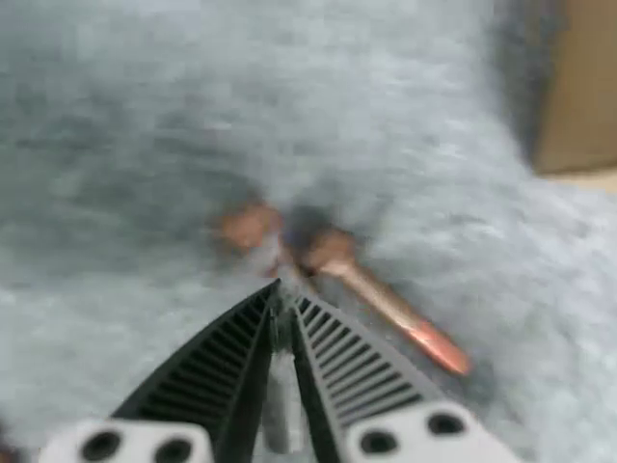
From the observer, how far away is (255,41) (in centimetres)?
14.6

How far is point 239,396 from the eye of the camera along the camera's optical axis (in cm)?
8.9

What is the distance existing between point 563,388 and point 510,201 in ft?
0.247

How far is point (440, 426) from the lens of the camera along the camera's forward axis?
7.5 centimetres

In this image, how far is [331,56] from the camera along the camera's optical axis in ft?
0.495

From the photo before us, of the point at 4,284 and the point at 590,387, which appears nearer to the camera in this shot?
the point at 4,284

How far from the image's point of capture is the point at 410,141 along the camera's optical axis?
0.156 m

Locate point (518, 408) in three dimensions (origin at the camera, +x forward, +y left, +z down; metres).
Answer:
(0.164, -0.079, 0.067)

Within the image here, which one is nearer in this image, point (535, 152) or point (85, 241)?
point (85, 241)

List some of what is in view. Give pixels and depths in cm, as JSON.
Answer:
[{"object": "loose bolt", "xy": [386, 307], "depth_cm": 14.7}]

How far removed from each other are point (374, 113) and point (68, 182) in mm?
103

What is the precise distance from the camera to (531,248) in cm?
16.5

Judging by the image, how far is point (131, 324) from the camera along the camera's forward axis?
14.0cm

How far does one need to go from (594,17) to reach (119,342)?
0.191 meters

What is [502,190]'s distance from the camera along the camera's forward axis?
0.534 feet

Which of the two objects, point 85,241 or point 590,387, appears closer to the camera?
point 85,241

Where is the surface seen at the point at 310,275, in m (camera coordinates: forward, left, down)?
(0.147, -0.001, 0.015)

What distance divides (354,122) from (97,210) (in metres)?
0.090
